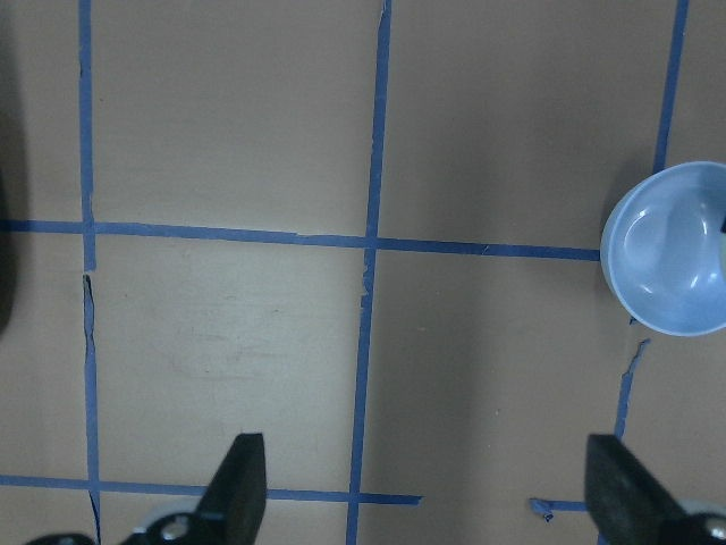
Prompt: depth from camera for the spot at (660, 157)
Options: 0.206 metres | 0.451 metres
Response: 0.451 metres

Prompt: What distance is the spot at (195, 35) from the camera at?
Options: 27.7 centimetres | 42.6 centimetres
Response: 42.6 centimetres

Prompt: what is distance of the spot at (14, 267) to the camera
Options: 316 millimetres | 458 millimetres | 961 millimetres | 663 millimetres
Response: 458 millimetres

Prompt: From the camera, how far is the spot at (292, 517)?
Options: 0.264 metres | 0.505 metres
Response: 0.505 metres

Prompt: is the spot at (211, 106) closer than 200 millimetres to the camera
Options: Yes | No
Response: No

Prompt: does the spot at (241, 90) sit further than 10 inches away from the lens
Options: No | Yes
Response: Yes

